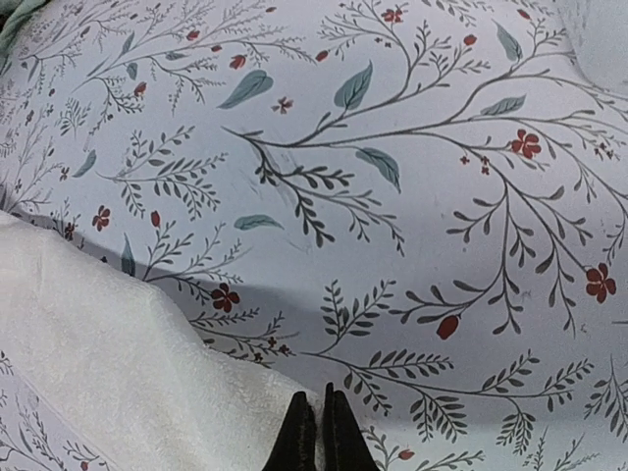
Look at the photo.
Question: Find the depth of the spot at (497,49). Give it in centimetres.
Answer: 15 cm

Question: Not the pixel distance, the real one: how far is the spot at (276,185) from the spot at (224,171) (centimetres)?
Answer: 3 cm

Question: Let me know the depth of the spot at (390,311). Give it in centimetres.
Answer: 14 cm

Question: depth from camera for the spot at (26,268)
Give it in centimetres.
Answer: 18 cm

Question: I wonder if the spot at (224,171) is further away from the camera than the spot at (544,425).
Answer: Yes

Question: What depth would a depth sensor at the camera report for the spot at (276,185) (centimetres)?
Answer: 16 cm

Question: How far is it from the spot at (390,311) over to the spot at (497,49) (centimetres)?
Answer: 15 cm

